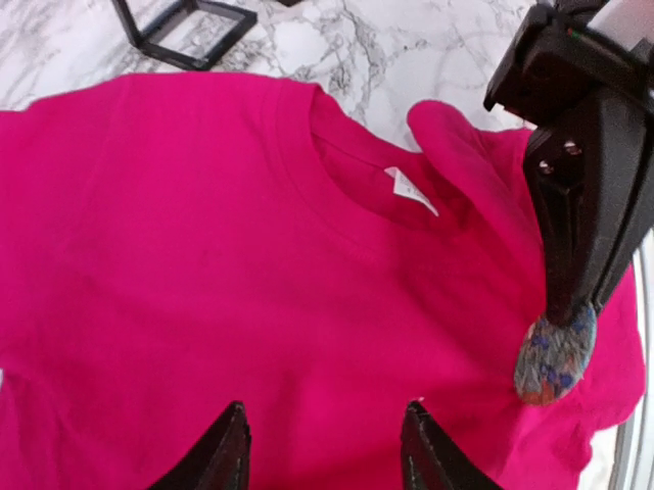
The red T-shirt at <204, 255> vs the point at <563, 80>: is the first one nearer the camera?
Answer: no
How far from the red T-shirt at <204, 255> is the brooch at <555, 358>?
Answer: 0.168 m
Please tell me the depth of the brooch at <555, 358> as seen from the camera.
Answer: 0.095 m
what's the gap in depth from the point at <495, 196> to the point at <290, 43>
Answer: 0.080 m
Which is farther out, the point at <196, 230> or the point at <286, 44>?
Answer: the point at <286, 44>
How far does the camera sit from the point at <238, 190>?
Answer: 0.190 m
For the log: distance between the point at <563, 80> and the point at <196, 230>?
Answer: 0.183 m
